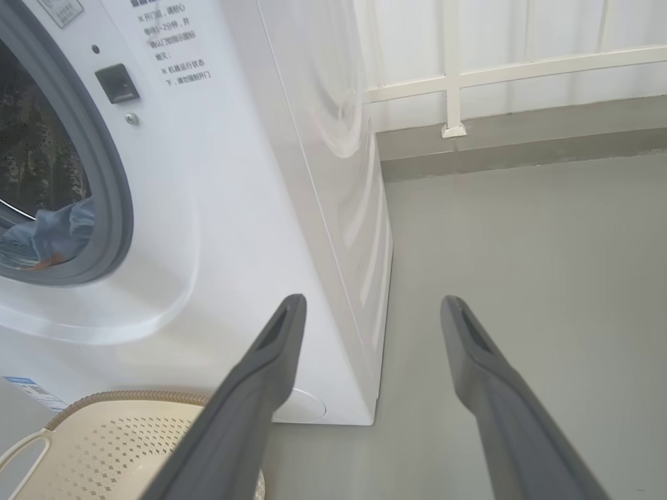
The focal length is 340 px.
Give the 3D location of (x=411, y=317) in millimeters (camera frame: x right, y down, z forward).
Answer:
(137, 121, 590)

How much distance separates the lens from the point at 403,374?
510 mm

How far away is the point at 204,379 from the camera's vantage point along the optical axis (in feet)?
1.412

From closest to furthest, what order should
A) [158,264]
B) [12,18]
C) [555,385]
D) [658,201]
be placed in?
1. [12,18]
2. [158,264]
3. [555,385]
4. [658,201]

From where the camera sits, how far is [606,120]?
0.840 m

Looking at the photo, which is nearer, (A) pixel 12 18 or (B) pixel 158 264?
(A) pixel 12 18

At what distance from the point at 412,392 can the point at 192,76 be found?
46.3 centimetres

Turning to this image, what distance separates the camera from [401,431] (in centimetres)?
44.5

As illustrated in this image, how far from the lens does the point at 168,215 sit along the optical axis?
0.959ft

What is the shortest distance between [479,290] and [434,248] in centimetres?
15.3

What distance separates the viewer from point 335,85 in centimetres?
37.4

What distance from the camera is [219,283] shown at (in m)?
0.311

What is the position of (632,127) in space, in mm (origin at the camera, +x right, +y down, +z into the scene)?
(763, -315, 785)

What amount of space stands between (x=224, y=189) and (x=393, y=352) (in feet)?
1.327

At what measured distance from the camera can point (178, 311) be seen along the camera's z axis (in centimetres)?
34.9

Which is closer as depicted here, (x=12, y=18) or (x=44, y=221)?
(x=12, y=18)

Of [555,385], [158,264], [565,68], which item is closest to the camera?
[158,264]

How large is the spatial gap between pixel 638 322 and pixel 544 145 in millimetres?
544

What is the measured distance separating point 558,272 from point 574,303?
0.248ft

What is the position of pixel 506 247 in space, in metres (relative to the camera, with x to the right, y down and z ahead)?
(0.354, -0.004, 0.665)

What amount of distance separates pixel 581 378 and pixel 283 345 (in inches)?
20.48

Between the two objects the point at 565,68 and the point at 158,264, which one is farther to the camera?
the point at 565,68

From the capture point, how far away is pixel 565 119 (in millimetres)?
892
